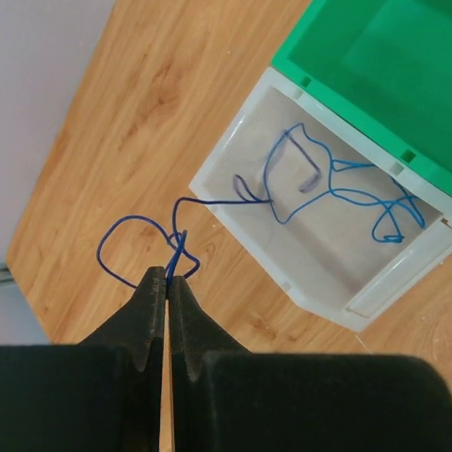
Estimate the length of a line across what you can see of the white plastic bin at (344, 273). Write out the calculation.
Physical span ≈ 18.3 cm
Opposite edges: (220, 140), (417, 281)
Span in the image = √((417 − 220)² + (281 − 140)²) = 242 px
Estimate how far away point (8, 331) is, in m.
0.687
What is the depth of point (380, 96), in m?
0.328
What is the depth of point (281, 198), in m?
0.388
